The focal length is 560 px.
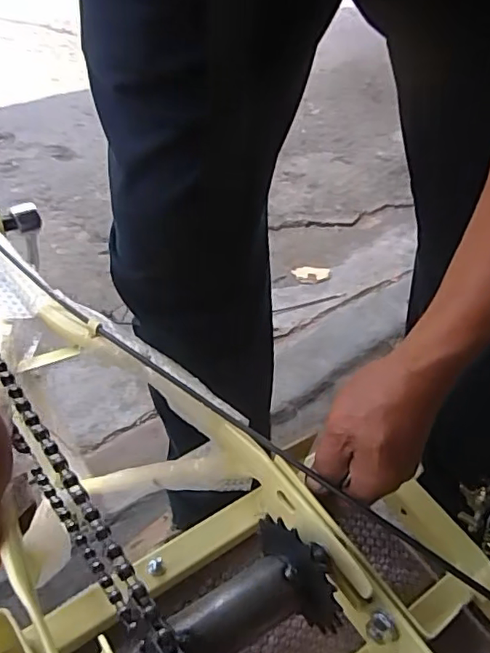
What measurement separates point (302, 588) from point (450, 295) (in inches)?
7.31

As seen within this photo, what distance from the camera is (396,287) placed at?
1.161m

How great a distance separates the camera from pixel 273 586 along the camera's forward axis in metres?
0.281

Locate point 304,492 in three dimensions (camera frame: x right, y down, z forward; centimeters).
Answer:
(4.1, 11.4, 36.2)

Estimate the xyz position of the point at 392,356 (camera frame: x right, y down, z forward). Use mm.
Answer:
(91, 21, 342)

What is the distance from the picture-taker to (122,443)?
2.837 feet

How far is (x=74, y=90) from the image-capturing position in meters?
2.337

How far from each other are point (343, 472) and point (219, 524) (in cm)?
11.1

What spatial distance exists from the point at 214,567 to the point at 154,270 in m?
0.250

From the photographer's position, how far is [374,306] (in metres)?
1.136

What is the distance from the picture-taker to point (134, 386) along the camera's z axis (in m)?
0.958

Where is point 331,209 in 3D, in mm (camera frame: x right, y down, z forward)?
(239, -302, 1594)

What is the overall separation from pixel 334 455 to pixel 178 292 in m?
0.212

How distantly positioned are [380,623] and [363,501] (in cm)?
7.7

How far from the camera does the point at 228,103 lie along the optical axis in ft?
1.359

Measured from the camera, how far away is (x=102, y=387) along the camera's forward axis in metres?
0.989

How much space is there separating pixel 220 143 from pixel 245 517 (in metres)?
0.275

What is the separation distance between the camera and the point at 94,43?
446mm
